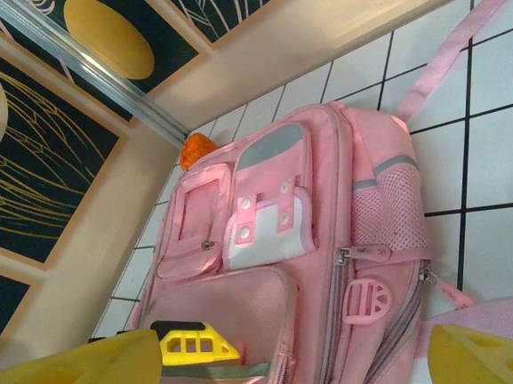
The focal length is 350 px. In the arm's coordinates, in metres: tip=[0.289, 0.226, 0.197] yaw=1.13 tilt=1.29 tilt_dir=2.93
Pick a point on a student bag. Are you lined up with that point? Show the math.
Student bag: pixel (293, 258)
Spot straight below the gripper: below the image
Offset right in the image ~ -0.103 m
Offset up in the image ~ 0.152 m
Image right, in the arm's axes = (cos(yaw), sin(yaw)) = (cos(1.13), sin(1.13)) = (0.427, 0.904)
Image up, in the arm's axes = (-sin(yaw), cos(yaw)) = (-0.904, 0.427)
Move = offset right * image right + offset up * image up = -0.103 * (0.427, 0.904) + 0.152 * (-0.904, 0.427) = (-0.181, -0.028) m
Goal = tip + move = (0.289, 0.226) + (-0.181, -0.028) = (0.108, 0.198) m
Distance to move = sqrt((-0.181)**2 + (-0.028)**2) = 0.183 m
Lined up (within 0.02 m)? 0.183 >= 0.02, so no
